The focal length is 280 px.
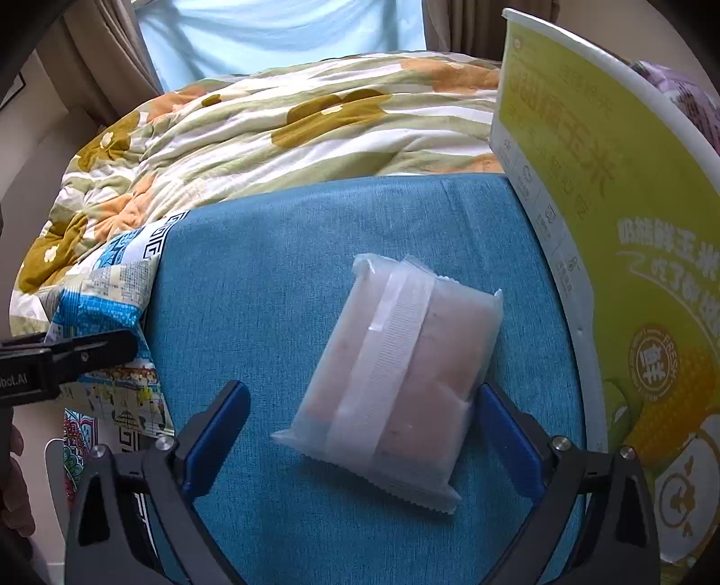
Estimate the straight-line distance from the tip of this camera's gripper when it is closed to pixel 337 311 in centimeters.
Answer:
3.6

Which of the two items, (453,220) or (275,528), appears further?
(453,220)

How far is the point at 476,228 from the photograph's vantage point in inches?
5.62

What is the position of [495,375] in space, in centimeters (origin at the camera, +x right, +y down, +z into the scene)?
(6.3, 3.2, 11.7)

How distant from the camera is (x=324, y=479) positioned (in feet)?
0.342

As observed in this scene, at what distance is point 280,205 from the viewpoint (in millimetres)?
161

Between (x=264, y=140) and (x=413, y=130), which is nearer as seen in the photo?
(x=413, y=130)

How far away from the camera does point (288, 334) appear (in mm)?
131

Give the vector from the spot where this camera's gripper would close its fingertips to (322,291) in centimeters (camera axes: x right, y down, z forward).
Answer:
(-2.0, -4.4, 0.9)

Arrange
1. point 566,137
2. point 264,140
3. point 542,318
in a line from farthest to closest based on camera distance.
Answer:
1. point 264,140
2. point 542,318
3. point 566,137

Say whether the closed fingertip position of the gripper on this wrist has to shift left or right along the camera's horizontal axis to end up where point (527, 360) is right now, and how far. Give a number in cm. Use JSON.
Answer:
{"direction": "right", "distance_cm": 8.1}

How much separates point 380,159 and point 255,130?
36.5 cm

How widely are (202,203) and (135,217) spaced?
0.888 feet

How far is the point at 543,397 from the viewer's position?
0.110 meters

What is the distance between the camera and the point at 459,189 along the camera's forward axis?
154 millimetres

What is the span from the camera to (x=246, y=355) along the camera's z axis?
0.421 feet

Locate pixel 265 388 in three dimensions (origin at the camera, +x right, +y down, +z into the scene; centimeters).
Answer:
(-4.5, 3.9, 12.2)

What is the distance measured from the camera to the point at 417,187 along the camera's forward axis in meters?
0.159

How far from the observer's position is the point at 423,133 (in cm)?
41.3

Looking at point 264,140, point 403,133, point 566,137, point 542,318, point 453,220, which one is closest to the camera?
point 566,137

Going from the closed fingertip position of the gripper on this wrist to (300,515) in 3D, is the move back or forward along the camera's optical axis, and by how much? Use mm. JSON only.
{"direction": "back", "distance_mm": 31}

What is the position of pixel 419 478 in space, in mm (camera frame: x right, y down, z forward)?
(23, 69, 93)

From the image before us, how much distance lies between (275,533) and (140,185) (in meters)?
0.871

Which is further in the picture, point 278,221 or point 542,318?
point 278,221

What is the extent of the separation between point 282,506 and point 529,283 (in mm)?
168

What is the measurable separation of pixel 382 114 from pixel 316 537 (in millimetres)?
624

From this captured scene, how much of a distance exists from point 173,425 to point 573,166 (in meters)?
0.242
